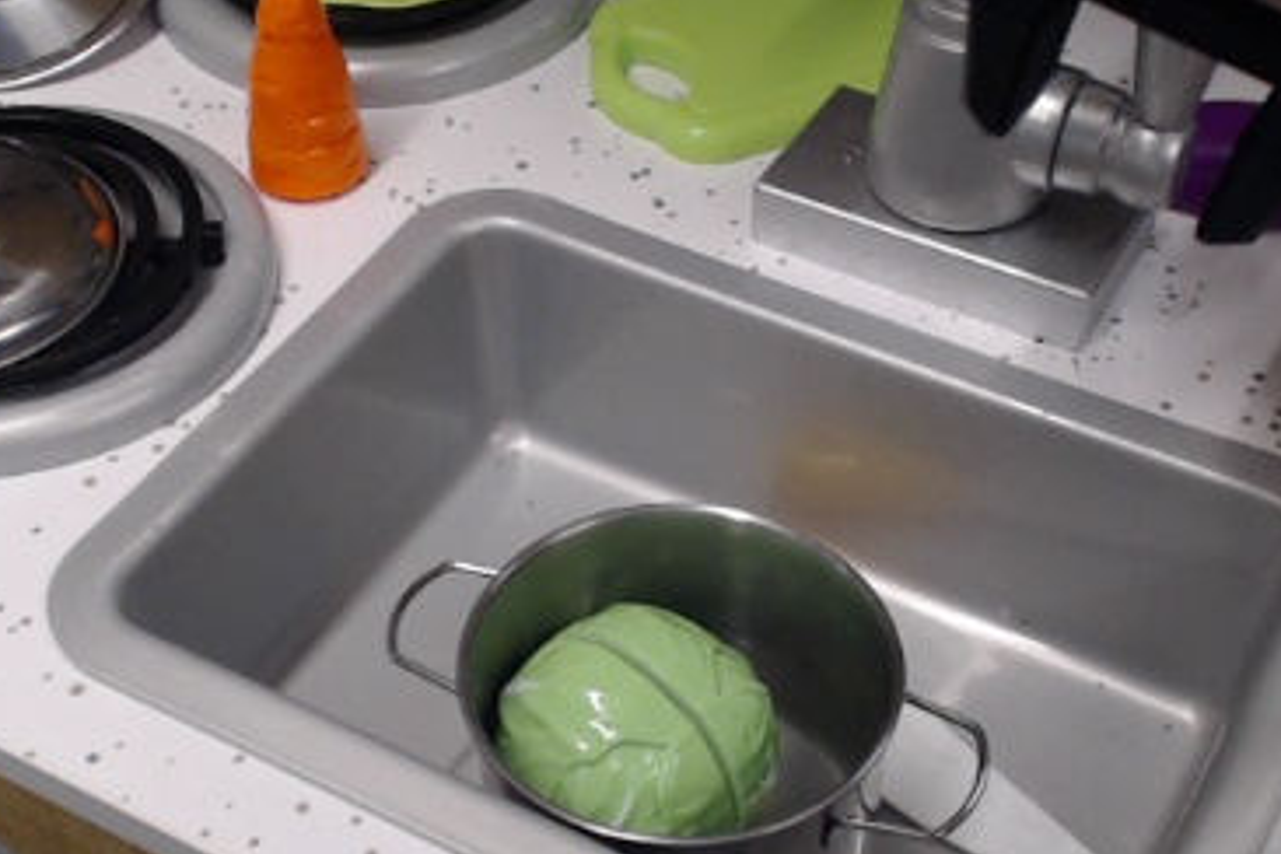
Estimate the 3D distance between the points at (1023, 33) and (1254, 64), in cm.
4.7
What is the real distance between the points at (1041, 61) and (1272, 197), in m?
0.062
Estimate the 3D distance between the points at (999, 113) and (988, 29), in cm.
2.2
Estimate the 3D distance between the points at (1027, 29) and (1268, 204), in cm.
6.1
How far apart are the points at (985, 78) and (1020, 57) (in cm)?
1.2
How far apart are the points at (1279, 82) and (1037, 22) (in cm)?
5.1
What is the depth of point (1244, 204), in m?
0.439
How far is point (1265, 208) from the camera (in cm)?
43.6
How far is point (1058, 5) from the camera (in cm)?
45.0
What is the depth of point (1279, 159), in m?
0.425
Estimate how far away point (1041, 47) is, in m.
0.457
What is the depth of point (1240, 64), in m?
0.426
